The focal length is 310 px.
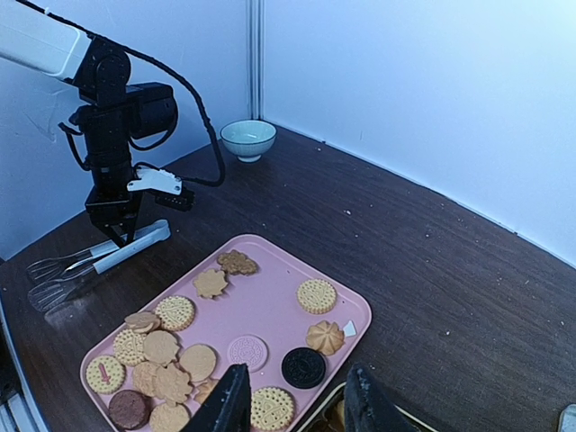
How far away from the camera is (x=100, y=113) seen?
0.959ft

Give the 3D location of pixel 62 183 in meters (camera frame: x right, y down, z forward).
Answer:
(-0.428, -0.057, 0.455)

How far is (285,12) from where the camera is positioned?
0.60 m

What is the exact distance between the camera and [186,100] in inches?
24.38

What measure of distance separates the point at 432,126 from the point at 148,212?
54.2 centimetres

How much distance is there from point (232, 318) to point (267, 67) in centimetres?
61.9

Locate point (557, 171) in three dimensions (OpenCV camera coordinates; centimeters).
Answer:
(47.1, -7.6, 39.6)

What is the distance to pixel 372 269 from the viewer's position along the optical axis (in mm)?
411

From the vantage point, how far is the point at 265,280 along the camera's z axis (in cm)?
38.8

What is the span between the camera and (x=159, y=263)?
402mm

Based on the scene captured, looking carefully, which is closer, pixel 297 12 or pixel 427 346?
pixel 427 346

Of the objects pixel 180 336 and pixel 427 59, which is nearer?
pixel 180 336

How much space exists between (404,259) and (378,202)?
13.6cm

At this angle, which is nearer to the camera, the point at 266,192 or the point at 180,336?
the point at 180,336

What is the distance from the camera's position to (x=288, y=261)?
1.345 ft

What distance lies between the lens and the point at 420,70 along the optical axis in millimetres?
490

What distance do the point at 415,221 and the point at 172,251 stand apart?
0.39m

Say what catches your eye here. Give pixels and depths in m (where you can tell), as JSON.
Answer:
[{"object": "small pale bowl", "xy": [248, 139]}, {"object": "tray", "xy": [270, 279], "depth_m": 0.388}]
